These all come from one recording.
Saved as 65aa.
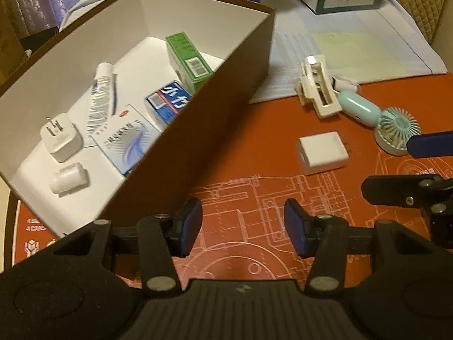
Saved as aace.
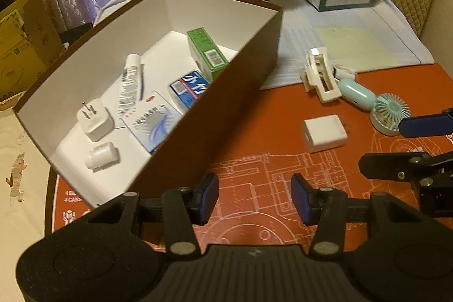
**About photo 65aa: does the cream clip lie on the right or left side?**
Right

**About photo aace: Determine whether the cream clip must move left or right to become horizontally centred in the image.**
Left

